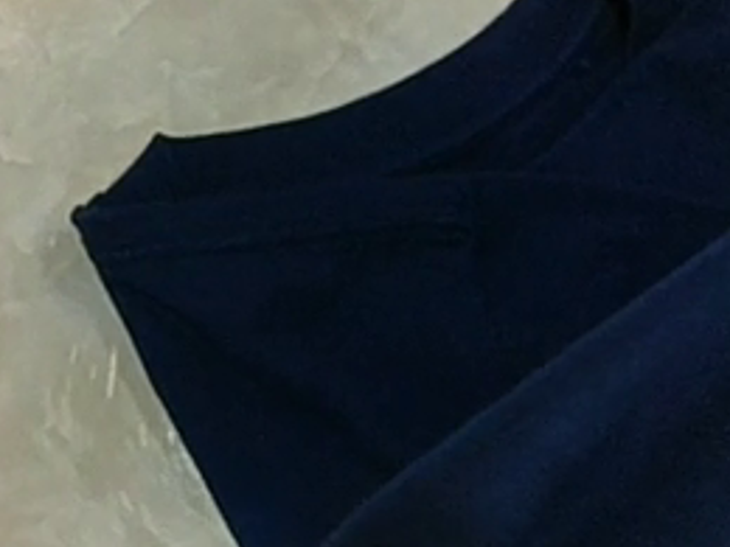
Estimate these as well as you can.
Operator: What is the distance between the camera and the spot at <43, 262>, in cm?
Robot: 25.1 cm
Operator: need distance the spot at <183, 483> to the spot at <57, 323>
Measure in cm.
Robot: 5.5 cm
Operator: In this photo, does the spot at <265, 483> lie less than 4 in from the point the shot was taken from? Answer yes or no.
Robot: no
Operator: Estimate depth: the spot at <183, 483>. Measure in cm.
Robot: 24.0 cm
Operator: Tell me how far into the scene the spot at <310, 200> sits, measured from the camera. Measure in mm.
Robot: 249 mm
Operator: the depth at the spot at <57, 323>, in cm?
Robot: 24.7 cm
